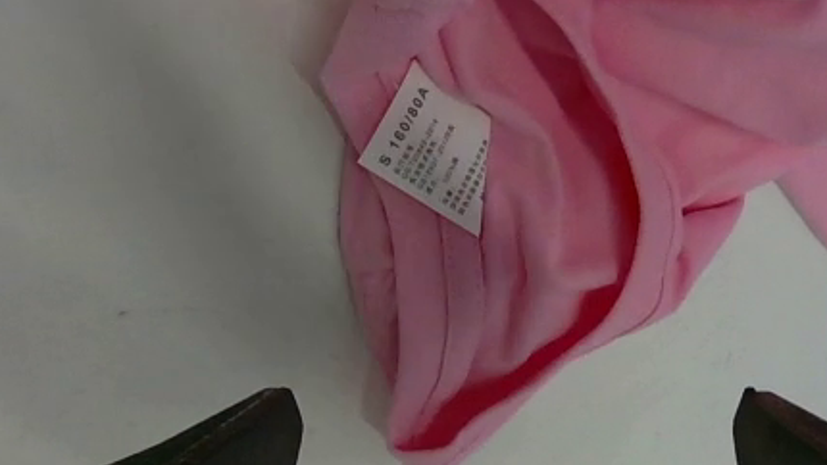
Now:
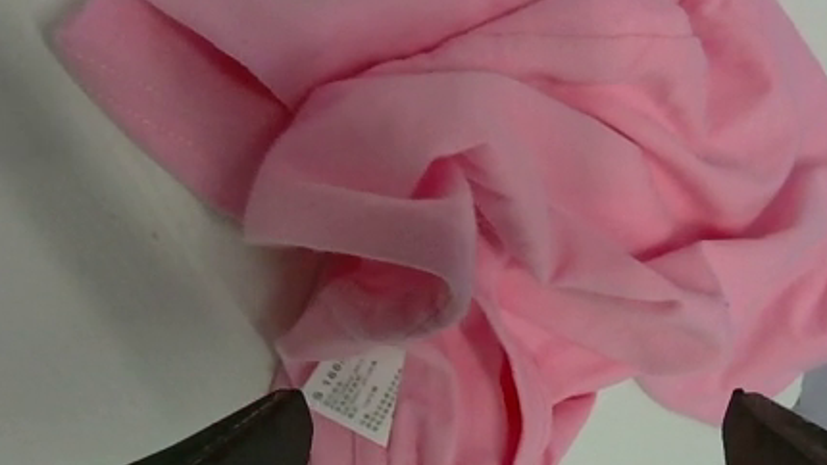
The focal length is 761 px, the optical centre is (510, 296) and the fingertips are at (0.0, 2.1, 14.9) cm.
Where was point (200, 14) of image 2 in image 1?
out of view
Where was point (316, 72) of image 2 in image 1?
out of view
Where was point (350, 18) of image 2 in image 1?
out of view
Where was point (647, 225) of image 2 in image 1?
out of view
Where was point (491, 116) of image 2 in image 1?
out of view
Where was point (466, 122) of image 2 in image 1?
out of view
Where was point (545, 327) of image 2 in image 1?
[663, 96]
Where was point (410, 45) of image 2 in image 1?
out of view
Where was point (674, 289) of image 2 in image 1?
out of view
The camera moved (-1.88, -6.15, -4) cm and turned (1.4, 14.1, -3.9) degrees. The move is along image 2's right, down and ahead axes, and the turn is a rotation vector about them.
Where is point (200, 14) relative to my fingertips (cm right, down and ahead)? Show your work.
Same point in image 1: out of view, so can't triangulate
Depth ≈ 15.2 cm
Right of the camera = (x − centre x) × depth / focal length = (200 − 510) × 15.2 / 761 = -6.2 cm
Down from the camera = (y − centre y) × depth / focal length = (14 − 296) × 15.2 / 761 = -5.6 cm
Offset = (right, down, depth) − fingertips = (-6.2, -5.6, 15.2) − (0.0, 2.1, 14.9) = (-6.2, -7.7, 0.3) cm
If I closed now, would that point be between the fingertips? no
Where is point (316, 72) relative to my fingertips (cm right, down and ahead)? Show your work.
Same point in image 1: out of view, so can't triangulate
Depth ≈ 16.4 cm
Right of the camera = (x − centre x) × depth / focal length = (316 − 510) × 16.4 / 761 = -4.2 cm
Down from the camera = (y − centre y) × depth / focal length = (72 − 296) × 16.4 / 761 = -4.8 cm
Offset = (right, down, depth) − fingertips = (-4.2, -4.8, 16.4) − (0.0, 2.1, 14.9) = (-4.2, -6.9, 1.5) cm
If I closed now, would that point be between the fingertips? no
